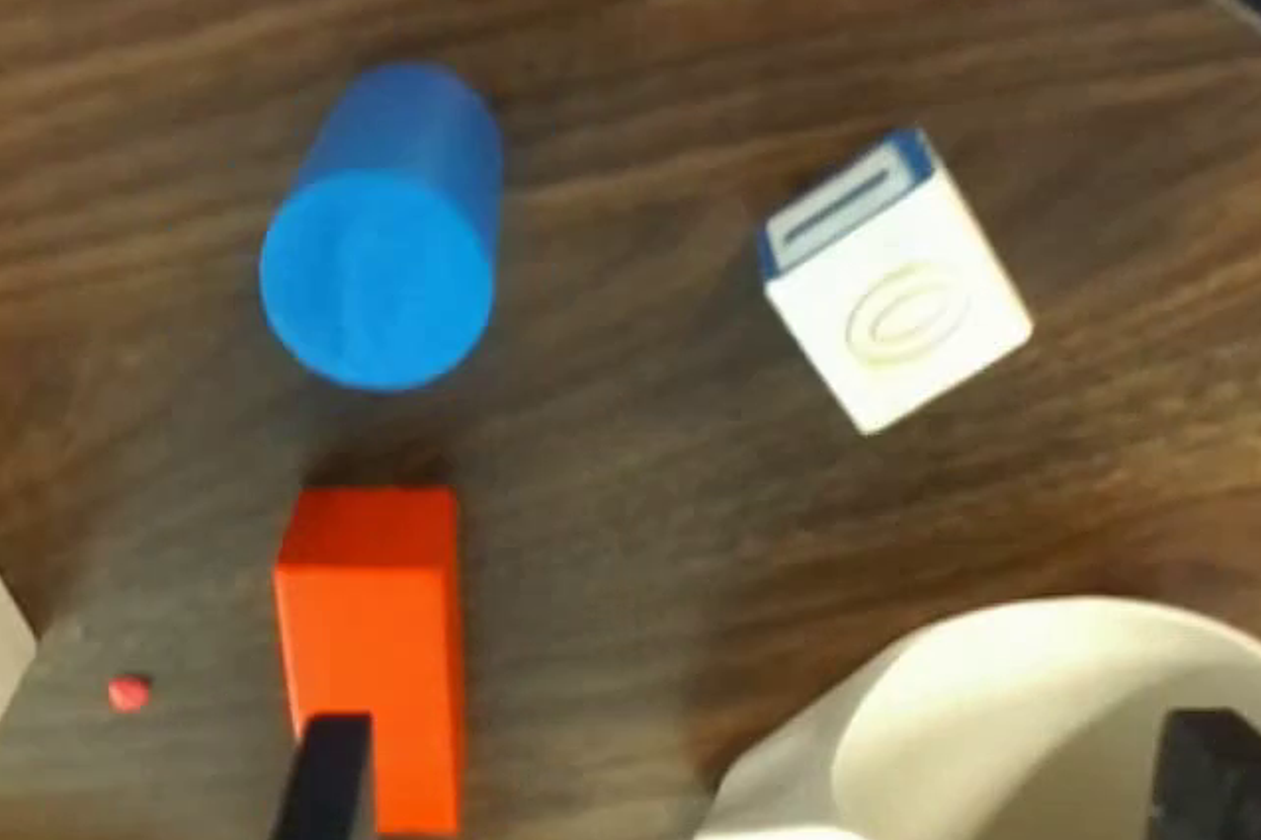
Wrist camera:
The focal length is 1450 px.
check: width of the small printed block at (888, 283) < 42 mm? True or false?
true
If you measured straight from the mug at (1018, 704) to the small printed block at (888, 283) with a ruler, what would you get? Reply in plain English.
A straight line from the mug at (1018, 704) to the small printed block at (888, 283) would be 92 mm long.
In terms of depth, which comes first from the camera: the mug or the small printed block at (888, 283)? Reply in plain English.
Of the mug and the small printed block at (888, 283), nearest the camera position is the small printed block.
